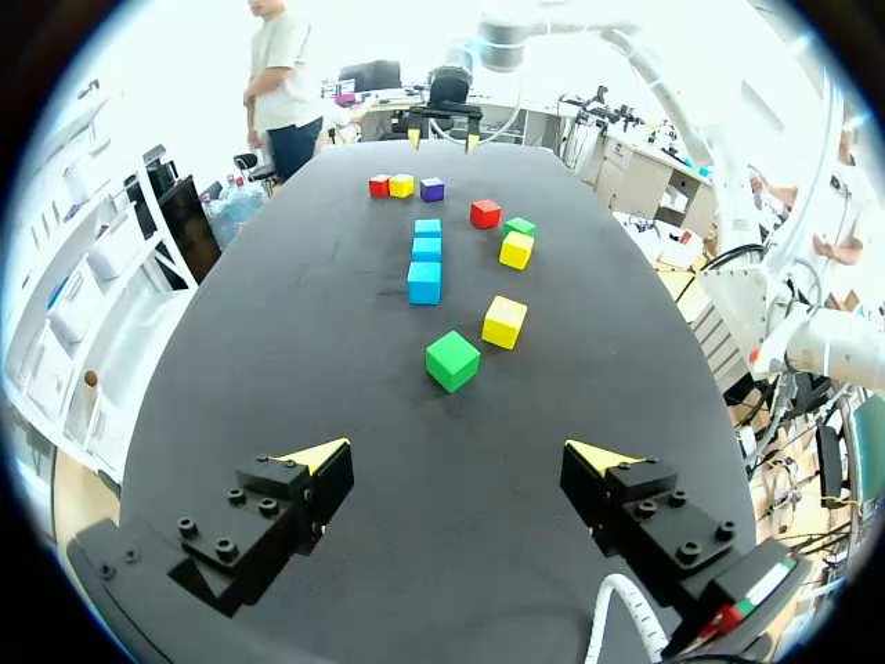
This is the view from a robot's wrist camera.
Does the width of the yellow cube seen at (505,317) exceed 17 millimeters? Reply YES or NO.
YES

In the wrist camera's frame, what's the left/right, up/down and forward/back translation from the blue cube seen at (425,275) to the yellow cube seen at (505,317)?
71 millimeters right, then 42 millimeters down, then 27 millimeters back

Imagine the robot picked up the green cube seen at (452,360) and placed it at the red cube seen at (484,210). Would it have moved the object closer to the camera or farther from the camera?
farther

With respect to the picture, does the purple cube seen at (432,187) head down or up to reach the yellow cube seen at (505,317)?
down

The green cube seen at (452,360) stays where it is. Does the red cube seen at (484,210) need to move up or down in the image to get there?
down

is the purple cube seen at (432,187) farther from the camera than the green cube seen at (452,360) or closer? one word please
farther

